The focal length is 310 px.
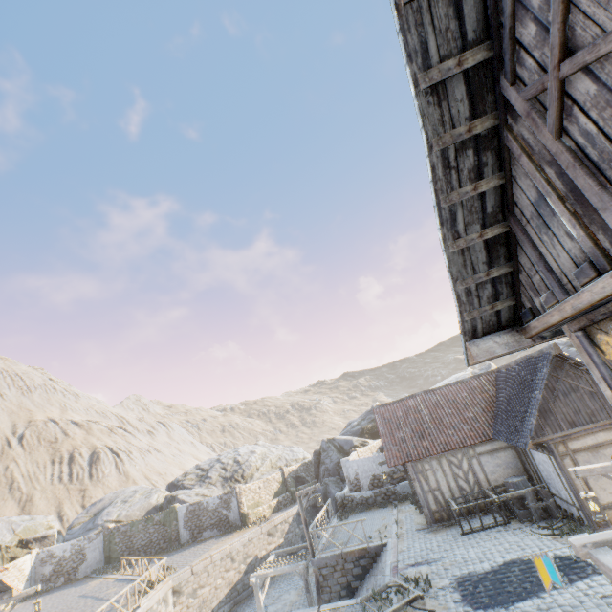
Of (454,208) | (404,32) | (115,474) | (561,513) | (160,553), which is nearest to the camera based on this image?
(404,32)

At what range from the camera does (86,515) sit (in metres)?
32.4

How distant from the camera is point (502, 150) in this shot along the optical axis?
269 cm

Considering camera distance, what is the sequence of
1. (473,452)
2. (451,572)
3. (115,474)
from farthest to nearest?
(115,474) → (473,452) → (451,572)

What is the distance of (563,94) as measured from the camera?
195 centimetres

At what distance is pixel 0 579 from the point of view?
42.0 ft

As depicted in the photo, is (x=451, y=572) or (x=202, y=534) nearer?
(x=451, y=572)

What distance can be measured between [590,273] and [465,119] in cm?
157

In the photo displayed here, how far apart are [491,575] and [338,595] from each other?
8.38m

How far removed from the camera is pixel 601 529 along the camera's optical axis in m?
10.3

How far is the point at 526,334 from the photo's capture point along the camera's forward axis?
3.45 meters

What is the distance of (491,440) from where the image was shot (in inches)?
600

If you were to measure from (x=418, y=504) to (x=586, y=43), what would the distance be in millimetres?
20369

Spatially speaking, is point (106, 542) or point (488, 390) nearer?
point (488, 390)

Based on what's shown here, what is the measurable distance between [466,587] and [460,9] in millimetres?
13828

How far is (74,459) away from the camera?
53375mm

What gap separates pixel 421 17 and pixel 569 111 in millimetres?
1256

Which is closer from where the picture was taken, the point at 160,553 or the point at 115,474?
the point at 160,553

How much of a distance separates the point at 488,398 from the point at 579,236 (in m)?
18.0

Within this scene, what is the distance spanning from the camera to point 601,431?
11.1m

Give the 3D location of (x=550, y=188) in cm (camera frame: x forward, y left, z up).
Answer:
(231, -185, 89)

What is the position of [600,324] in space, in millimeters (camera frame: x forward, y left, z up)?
(2744, -2637, -167)

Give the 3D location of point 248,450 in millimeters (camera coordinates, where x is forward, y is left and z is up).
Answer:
(41656, 7876, -19722)
